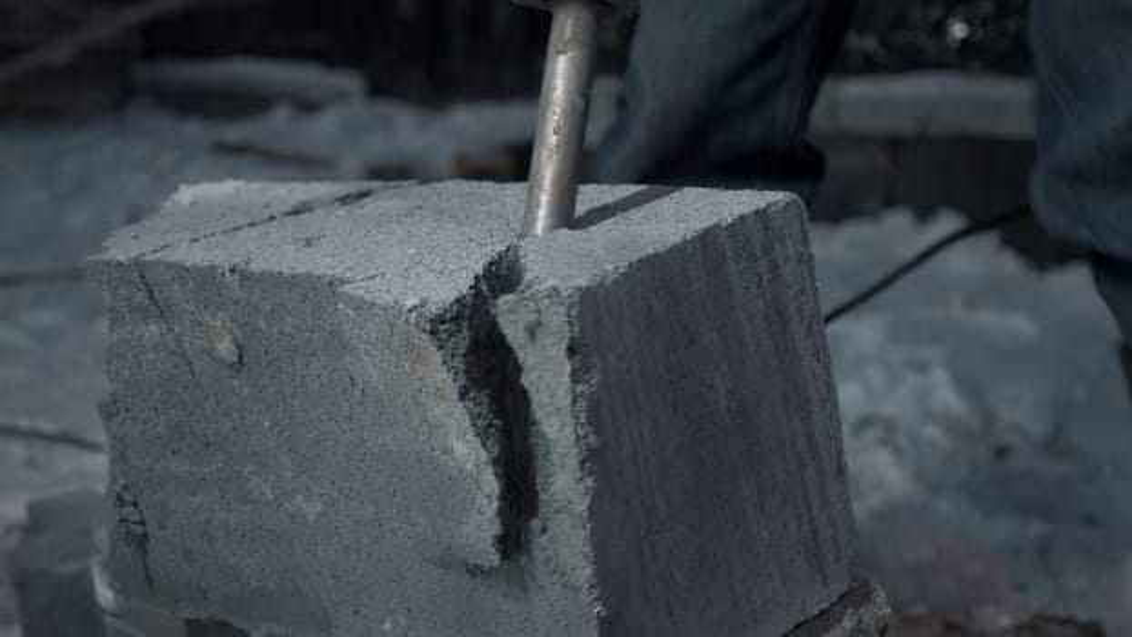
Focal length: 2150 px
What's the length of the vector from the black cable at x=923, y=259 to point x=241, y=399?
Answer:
Approximately 1.02 metres.
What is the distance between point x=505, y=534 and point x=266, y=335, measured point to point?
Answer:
Straight line: 0.24 metres.
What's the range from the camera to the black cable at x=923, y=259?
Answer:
2.41 metres, roughly.
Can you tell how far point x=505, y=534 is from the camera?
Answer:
The camera is 1.51 metres from point x=505, y=534.
